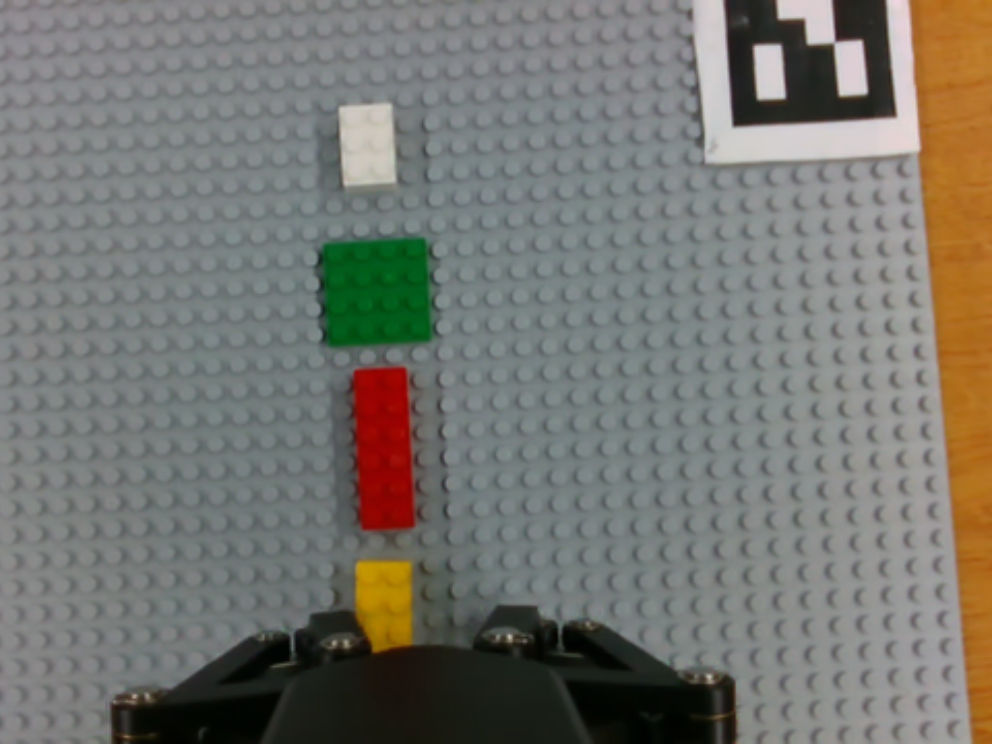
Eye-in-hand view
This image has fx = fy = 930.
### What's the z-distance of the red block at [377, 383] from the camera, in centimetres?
It's about 27.5 cm away.

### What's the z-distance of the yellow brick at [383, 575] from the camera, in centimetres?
It's about 27.1 cm away.

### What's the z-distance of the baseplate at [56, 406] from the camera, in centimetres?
It's about 28.4 cm away.

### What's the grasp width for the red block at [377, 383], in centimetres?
About 1.5 cm across.

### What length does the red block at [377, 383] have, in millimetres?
Around 47 mm, longest side.

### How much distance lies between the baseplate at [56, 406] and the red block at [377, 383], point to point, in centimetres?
My estimate is 9.8 cm.

